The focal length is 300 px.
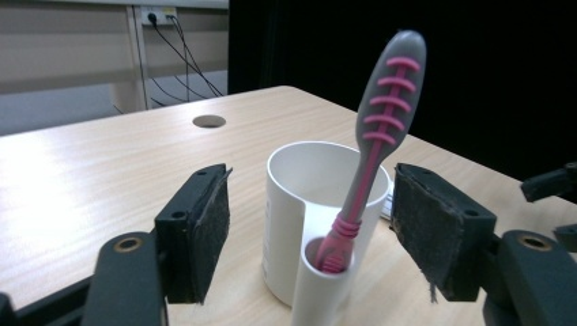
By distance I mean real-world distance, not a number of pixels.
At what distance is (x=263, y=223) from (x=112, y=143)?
9.12 inches

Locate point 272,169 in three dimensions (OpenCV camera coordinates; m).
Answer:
(-0.010, 0.004, 0.191)

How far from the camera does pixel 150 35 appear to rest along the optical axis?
4.797ft

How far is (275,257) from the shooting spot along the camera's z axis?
0.19 m

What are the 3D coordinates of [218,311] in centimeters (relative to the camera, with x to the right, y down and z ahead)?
(-4.7, 10.0, 19.9)

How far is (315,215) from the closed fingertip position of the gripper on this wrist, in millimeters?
36

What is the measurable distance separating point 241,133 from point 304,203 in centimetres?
29.8

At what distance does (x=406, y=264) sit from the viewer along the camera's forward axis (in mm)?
253

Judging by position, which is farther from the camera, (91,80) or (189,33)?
(189,33)

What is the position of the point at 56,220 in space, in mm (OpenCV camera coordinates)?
(-197, 49, 249)

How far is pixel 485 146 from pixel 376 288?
70.1 centimetres

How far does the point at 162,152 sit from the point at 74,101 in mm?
1735

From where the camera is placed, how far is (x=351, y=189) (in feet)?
0.30

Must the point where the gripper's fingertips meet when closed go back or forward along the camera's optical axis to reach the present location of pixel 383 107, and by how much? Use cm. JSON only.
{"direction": "back", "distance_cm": 3.7}

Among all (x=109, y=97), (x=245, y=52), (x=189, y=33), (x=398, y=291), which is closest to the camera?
(x=398, y=291)

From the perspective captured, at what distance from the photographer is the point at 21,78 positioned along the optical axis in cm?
120.8

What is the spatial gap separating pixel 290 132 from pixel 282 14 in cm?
93.4

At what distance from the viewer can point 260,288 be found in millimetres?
217

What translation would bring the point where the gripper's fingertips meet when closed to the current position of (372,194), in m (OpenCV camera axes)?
(0.045, 0.013, 0.079)

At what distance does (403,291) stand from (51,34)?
1.57 m

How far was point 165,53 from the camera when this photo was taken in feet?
5.13

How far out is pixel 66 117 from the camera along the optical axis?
1697 millimetres

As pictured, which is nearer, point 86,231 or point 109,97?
point 86,231

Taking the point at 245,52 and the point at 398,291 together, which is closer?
the point at 398,291

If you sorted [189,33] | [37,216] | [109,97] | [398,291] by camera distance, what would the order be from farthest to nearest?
[109,97], [189,33], [37,216], [398,291]

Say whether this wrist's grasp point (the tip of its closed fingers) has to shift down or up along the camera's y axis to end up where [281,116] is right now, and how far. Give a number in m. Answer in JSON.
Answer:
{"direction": "up", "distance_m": 0.088}

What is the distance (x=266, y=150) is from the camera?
1.307 feet
